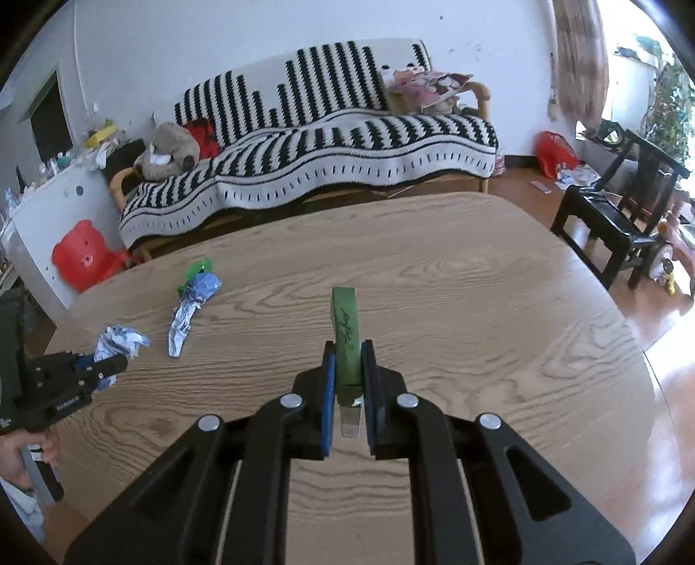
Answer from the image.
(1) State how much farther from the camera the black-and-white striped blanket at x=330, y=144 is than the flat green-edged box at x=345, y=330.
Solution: around 0.708 meters
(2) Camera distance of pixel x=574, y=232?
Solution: around 0.943 meters
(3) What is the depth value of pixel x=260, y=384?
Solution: around 0.247 meters
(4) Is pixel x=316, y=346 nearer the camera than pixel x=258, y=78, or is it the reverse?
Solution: pixel x=316, y=346
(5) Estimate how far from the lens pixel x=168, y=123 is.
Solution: around 0.966 meters
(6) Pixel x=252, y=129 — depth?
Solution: around 1.147 meters
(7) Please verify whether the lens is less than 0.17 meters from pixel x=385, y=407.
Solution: yes
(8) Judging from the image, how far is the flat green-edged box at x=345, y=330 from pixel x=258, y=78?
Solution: around 1.519 meters
